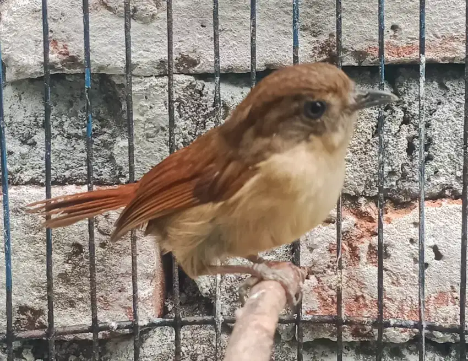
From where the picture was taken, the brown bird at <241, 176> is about 27.1 cm away.
